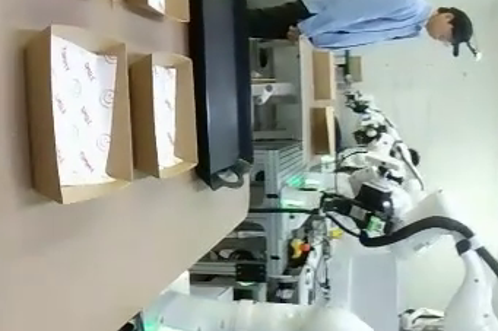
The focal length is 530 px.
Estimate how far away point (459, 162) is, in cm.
440.5
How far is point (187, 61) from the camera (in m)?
0.687
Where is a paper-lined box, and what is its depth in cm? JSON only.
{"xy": [75, 69], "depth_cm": 47.5}
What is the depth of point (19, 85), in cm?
40.2
